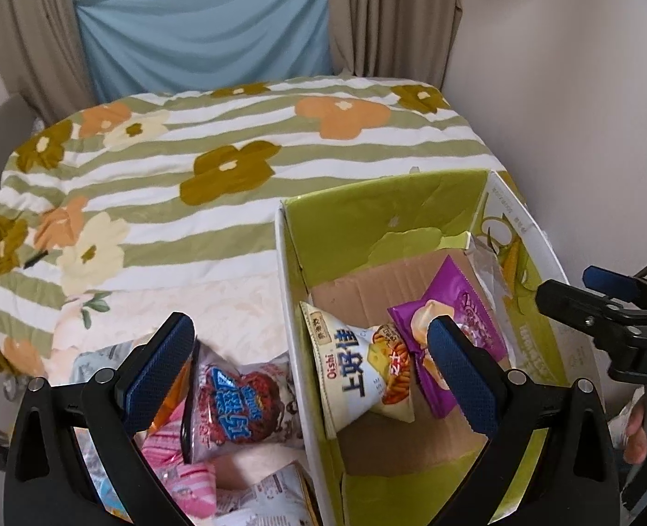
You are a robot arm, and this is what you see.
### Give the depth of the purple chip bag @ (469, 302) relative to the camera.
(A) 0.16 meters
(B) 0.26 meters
(B)

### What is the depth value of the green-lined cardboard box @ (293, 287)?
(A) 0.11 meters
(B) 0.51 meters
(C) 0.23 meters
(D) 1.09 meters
(C)

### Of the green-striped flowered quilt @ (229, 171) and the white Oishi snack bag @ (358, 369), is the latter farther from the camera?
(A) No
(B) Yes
(A)

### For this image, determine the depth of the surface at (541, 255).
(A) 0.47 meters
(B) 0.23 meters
(B)

